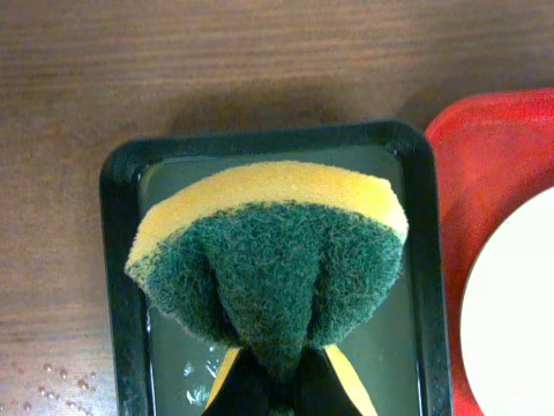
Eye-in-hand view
- How far from the camera would you say the spot at x=110, y=97 is in metres?
= 0.259
- How far from the camera would you say the spot at x=419, y=356 is in metres?
= 0.238
- How far from the camera would you say the spot at x=207, y=113 is in metres?
= 0.255
- How far from the camera would you say the spot at x=394, y=64 is in metres?
= 0.250
- How far from the camera would you say the spot at x=346, y=291 is in metres?
= 0.075
- How far from the camera would you say the spot at x=180, y=238 is in metres?
= 0.067
- Straight-line distance, the spot at x=368, y=336 to the spot at x=419, y=356 in metres?
= 0.034
- Range to the spot at x=368, y=336 in metres?
= 0.242
